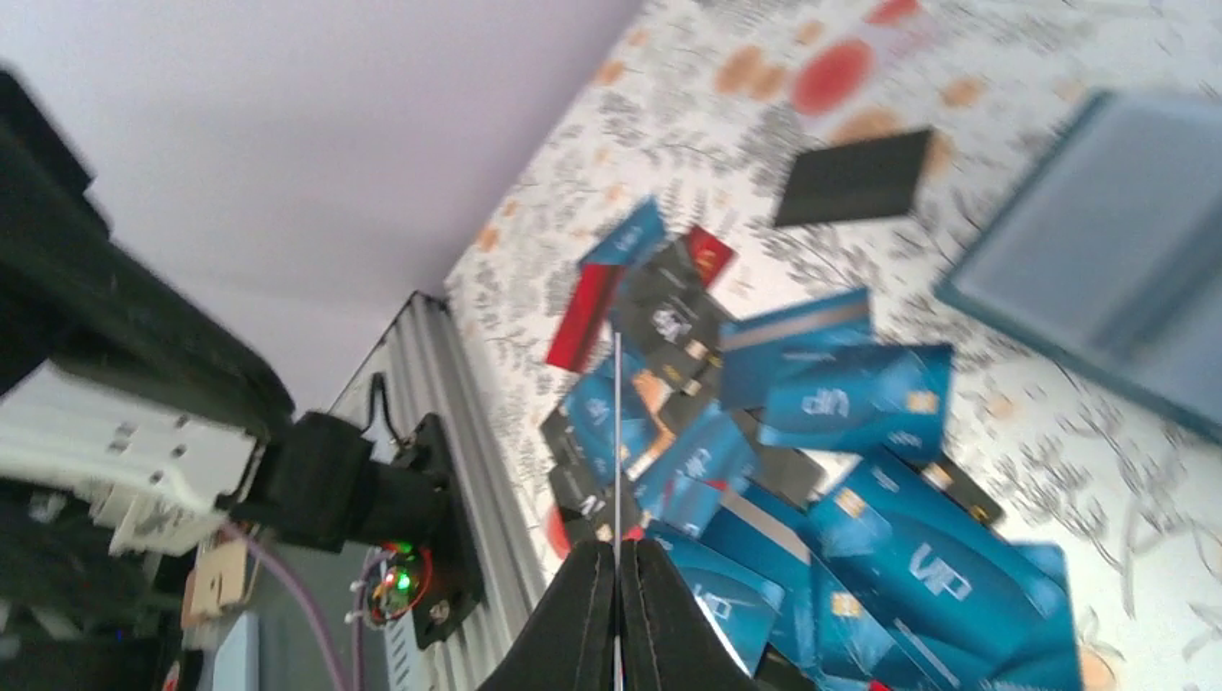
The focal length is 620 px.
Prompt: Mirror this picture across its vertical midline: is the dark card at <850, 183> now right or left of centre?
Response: left

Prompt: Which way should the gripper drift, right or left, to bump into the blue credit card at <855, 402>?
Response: right

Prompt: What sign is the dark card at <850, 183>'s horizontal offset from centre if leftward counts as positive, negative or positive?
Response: negative

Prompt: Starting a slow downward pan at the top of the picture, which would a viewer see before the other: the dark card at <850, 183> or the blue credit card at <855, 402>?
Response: the dark card

